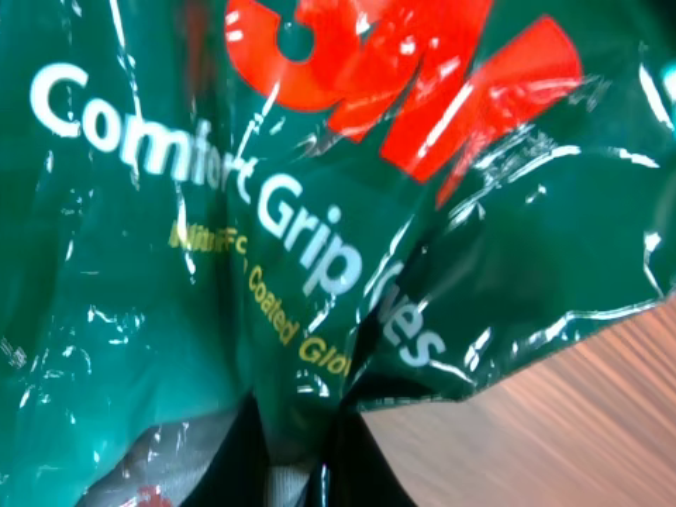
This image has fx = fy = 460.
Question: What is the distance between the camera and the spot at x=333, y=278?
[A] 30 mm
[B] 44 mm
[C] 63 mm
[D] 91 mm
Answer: [D] 91 mm

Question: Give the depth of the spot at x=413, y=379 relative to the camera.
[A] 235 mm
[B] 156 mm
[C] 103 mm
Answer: [C] 103 mm

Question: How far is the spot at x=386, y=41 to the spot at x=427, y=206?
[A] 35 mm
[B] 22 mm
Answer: [A] 35 mm

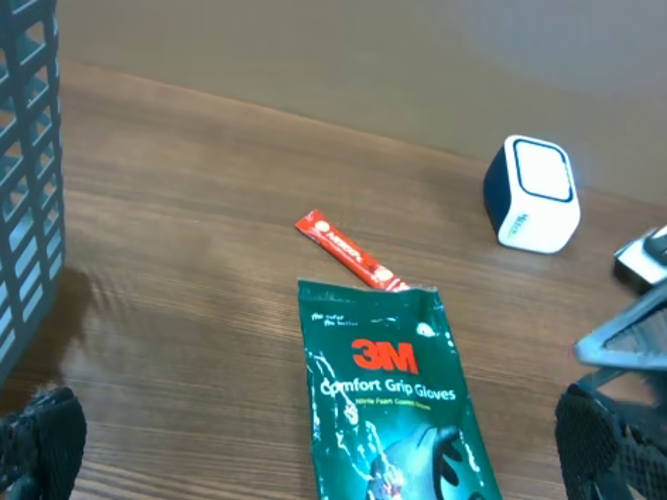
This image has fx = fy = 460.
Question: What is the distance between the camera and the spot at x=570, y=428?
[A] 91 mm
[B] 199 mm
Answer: [A] 91 mm

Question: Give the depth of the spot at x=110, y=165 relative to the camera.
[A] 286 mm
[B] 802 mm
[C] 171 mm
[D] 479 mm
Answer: [D] 479 mm

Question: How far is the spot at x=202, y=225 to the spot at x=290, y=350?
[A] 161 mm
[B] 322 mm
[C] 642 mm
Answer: [A] 161 mm

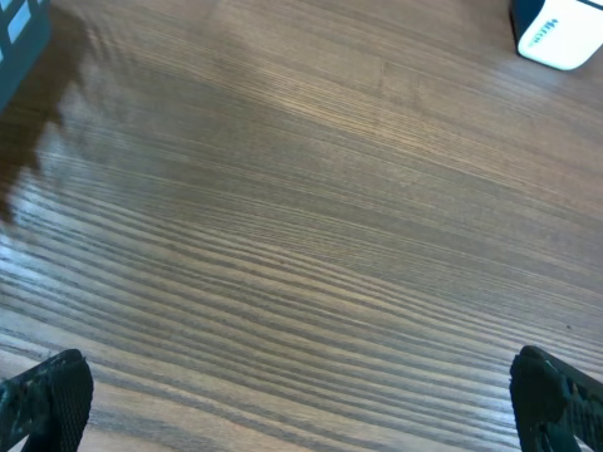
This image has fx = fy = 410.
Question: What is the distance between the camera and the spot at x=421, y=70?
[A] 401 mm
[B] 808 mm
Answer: [A] 401 mm

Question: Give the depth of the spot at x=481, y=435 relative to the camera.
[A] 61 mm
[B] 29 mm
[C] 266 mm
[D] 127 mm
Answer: [C] 266 mm

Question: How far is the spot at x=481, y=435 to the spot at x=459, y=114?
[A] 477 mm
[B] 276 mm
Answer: [B] 276 mm

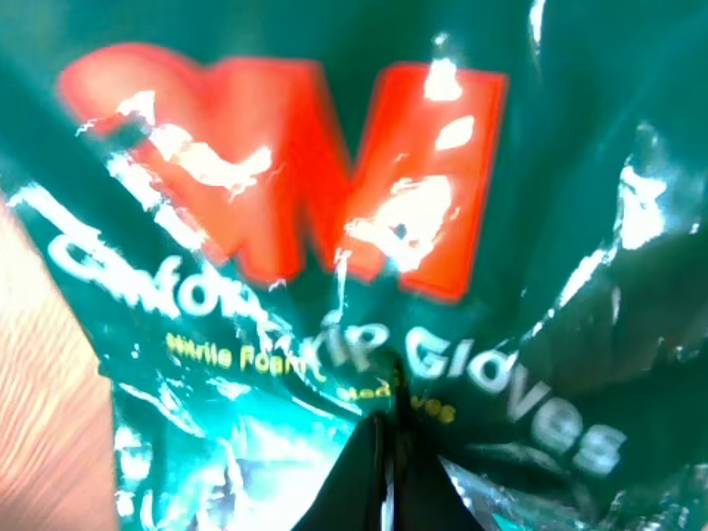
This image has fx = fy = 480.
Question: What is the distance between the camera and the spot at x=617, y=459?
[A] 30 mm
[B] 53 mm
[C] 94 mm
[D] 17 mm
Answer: [C] 94 mm

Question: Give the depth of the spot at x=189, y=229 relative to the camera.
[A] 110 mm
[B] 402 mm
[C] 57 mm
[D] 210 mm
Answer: [A] 110 mm

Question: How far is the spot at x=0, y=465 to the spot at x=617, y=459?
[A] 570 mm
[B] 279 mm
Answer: [B] 279 mm

